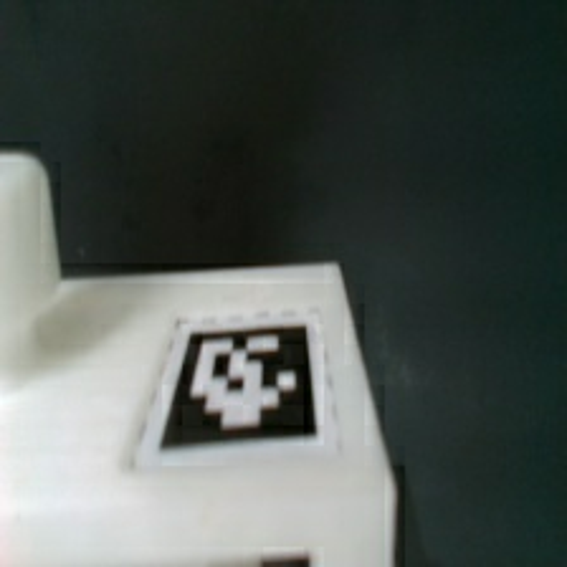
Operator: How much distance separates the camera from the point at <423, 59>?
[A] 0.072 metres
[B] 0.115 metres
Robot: B
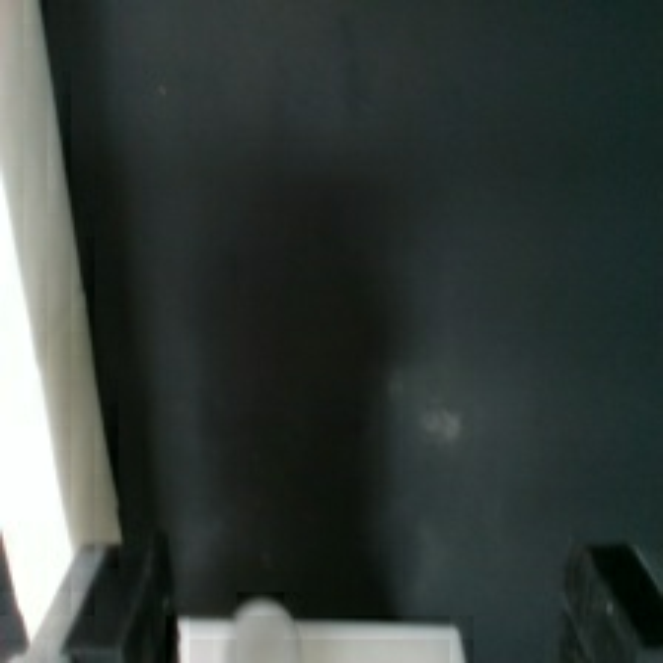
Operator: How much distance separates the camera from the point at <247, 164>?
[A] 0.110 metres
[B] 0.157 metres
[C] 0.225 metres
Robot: B
